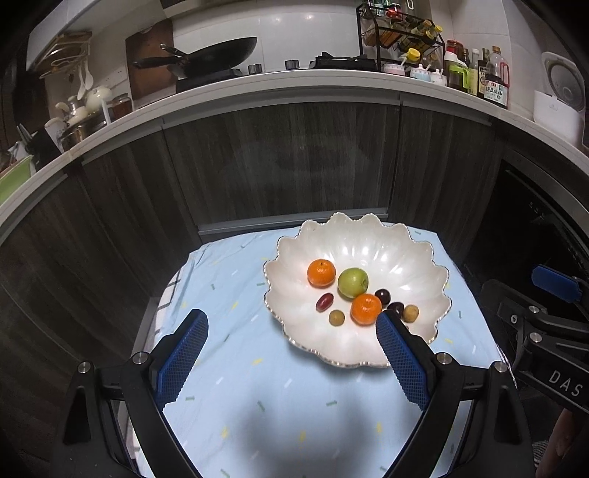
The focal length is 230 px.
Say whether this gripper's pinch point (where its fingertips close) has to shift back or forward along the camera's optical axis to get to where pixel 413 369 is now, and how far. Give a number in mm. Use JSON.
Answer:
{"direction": "back", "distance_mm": 63}

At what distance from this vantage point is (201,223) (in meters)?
0.647

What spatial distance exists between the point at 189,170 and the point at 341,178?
0.407m

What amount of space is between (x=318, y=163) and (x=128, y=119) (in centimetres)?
51.6

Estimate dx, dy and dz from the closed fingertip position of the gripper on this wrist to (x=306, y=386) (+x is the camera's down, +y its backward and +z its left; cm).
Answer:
(14.8, -13.2, -2.1)

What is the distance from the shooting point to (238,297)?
1.251 ft

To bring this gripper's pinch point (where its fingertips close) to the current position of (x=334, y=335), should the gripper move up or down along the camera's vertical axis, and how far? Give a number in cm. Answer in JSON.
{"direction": "down", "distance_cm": 9.1}

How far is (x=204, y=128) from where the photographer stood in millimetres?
460

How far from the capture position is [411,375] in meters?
0.068

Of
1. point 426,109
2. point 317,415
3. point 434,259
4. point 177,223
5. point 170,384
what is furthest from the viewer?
point 177,223

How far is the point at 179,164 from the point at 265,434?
608mm

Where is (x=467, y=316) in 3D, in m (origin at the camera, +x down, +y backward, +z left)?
(0.115, -0.289, -0.303)

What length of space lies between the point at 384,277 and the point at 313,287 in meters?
0.131

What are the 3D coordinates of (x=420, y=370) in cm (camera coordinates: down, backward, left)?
(4.3, -6.3, -4.6)

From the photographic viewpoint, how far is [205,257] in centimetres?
46.1

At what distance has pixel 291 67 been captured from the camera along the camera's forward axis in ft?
1.487

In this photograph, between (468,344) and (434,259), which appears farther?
(434,259)

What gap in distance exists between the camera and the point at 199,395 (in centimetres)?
25.1

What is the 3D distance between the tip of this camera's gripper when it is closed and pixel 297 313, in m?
0.214

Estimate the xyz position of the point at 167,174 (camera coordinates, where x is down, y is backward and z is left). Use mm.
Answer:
(-205, -529, 340)

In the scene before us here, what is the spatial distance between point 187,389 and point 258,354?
0.404 ft

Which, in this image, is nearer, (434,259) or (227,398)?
(227,398)

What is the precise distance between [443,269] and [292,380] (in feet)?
0.931

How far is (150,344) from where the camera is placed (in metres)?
0.791

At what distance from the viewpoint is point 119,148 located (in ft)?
1.472

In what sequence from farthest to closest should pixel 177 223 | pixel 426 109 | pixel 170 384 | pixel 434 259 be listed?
pixel 177 223 > pixel 426 109 > pixel 434 259 > pixel 170 384

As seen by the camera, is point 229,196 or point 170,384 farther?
point 229,196
